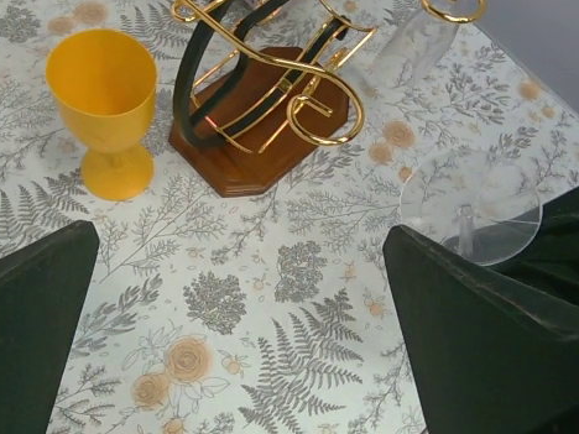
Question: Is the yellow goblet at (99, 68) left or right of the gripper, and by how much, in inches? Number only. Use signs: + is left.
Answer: 4.7

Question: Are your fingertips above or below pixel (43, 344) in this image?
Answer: above

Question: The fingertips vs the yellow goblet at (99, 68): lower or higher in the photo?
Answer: lower

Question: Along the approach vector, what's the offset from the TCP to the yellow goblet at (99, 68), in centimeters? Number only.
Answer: 24.6

